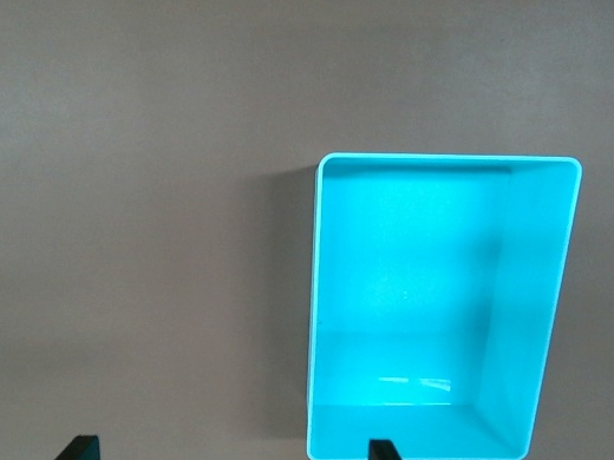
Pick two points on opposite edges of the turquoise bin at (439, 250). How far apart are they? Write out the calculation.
Actual size ≈ 25.0 cm
Edge pixels: (312, 304), (554, 313)
Apparent size = sqrt((554 - 312)^2 + (313 - 304)^2) = 242 px
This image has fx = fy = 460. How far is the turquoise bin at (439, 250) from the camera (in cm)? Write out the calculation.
Depth = focal length * actual size / apparent size = 460 * 25.0 / 242 = 47.5 cm
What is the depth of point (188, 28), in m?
0.462
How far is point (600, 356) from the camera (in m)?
0.565
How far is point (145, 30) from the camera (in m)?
0.462
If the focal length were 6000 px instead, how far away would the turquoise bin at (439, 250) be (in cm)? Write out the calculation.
Depth = focal length * actual size / apparent size = 6000 * 25.0 / 242 = 619.8 cm
